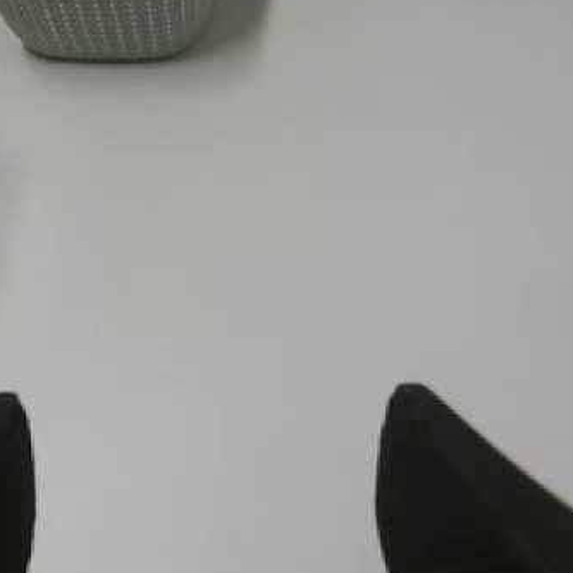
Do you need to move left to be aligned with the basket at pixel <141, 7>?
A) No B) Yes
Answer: B) Yes
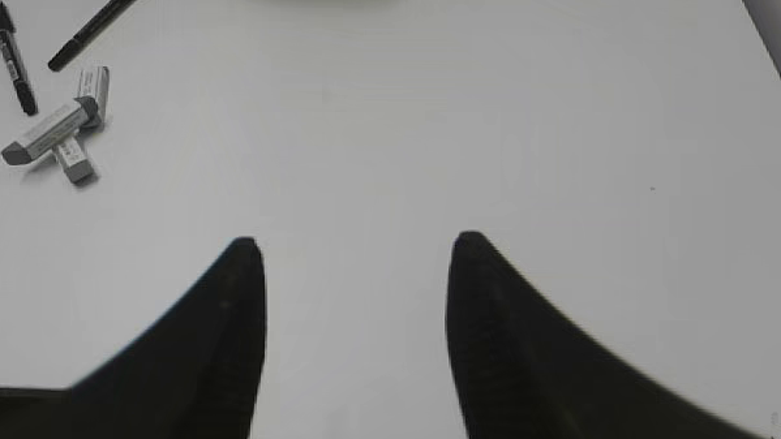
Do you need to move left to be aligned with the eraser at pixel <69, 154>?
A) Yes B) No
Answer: A) Yes
